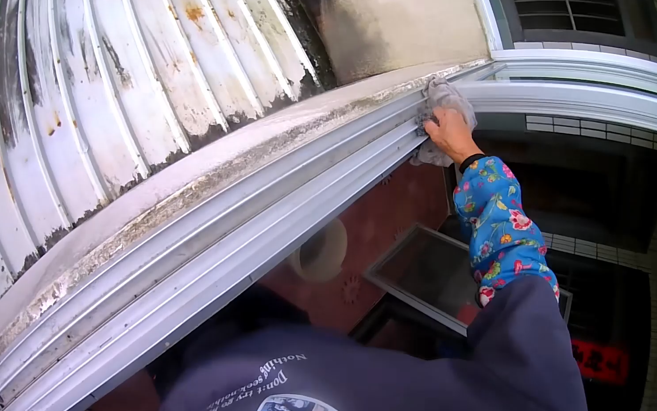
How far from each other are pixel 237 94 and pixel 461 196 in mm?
1300

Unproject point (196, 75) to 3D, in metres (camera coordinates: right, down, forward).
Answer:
(-0.669, -0.677, 1.174)

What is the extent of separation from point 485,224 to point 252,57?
148.0cm

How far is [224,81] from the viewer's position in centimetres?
126.0

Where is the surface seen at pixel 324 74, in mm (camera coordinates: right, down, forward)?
(-20, -845, 1622)

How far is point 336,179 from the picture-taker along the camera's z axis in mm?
381

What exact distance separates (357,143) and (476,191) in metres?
0.19

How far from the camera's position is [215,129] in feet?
4.11

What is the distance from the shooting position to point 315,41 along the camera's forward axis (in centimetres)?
154.3

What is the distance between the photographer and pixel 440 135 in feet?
1.38

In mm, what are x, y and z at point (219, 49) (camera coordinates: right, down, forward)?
(-574, -848, 1215)

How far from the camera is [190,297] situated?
251mm

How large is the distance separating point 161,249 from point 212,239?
5.8 cm

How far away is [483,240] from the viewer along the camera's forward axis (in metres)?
0.32

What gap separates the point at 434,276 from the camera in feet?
4.92

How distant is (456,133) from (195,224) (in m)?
0.40

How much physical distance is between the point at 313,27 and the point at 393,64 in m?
0.64

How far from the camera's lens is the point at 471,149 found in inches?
15.35
